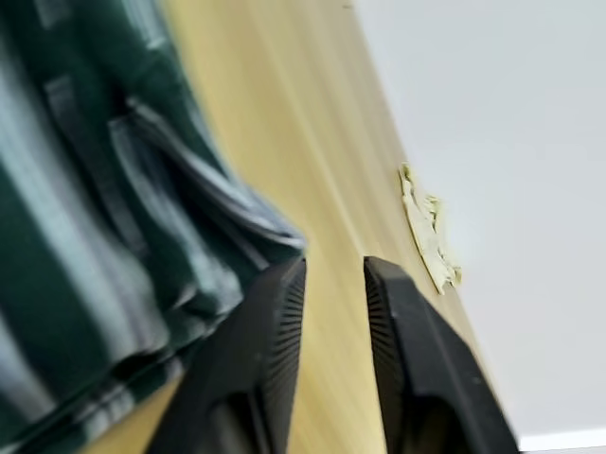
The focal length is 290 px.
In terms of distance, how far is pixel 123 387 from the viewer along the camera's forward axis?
0.088 metres

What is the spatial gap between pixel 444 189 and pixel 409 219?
0.133 metres

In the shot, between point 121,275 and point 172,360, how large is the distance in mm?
33

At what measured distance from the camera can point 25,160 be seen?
0.081m

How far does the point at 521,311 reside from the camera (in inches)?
22.80

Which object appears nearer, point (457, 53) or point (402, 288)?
point (402, 288)

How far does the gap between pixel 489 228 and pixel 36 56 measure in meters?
0.631

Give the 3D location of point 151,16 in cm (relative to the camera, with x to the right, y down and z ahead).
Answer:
(-6.1, -8.7, 10.9)

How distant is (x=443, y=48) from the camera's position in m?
0.479

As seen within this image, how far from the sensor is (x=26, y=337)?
2.92 inches

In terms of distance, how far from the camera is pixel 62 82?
0.297 ft

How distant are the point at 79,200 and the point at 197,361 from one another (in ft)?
0.221

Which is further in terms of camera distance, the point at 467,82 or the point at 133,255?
the point at 467,82

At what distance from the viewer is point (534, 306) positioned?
566mm

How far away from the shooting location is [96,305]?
0.271 feet

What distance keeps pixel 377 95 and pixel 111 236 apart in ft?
1.703

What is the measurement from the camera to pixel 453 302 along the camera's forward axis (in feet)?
1.898

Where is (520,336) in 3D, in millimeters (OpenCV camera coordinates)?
(433, 195, 595)

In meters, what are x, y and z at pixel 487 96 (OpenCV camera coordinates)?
(0.293, -0.244, 0.479)

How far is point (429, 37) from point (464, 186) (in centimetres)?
26.3

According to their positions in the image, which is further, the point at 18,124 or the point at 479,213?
the point at 479,213
